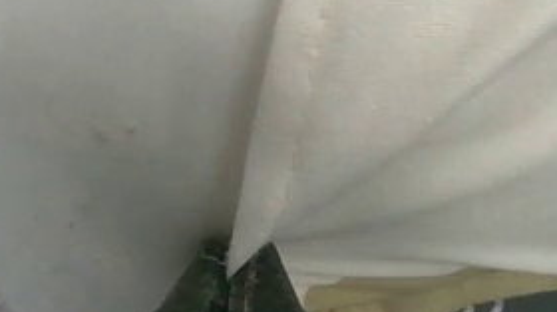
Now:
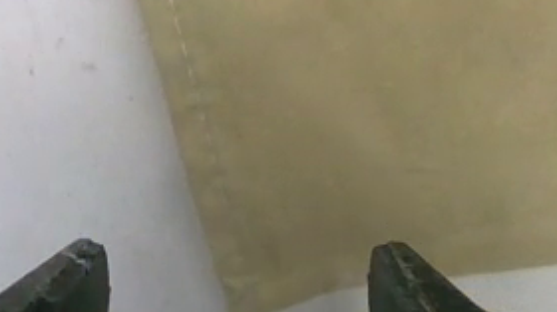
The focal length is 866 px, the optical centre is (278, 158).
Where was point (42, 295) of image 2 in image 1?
on the gripper
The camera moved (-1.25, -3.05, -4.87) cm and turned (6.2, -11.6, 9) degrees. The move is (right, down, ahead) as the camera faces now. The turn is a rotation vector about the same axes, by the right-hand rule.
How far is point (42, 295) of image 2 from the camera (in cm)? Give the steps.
Same point in image 1: it moves with the camera, so can't triangulate
Depth ≈ 11.3 cm
